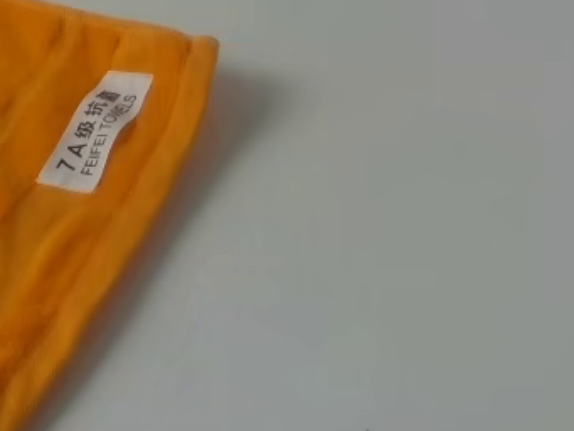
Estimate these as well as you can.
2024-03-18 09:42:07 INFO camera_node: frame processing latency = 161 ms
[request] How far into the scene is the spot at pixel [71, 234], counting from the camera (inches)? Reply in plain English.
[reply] It's roughly 16.9 inches from the lens.
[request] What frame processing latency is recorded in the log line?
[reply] The recorded frame processing latency is 161 ms.
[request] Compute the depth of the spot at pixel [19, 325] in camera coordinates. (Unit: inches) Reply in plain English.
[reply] The depth is 15.8 inches.
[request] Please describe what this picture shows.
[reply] The picture shows part of an orange cloth with a white printed tag, lying on a plain pale grey surface.
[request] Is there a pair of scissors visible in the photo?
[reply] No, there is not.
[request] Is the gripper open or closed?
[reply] The gripper is not visible.
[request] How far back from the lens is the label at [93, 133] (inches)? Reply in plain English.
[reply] About 18.4 inches from the camera.
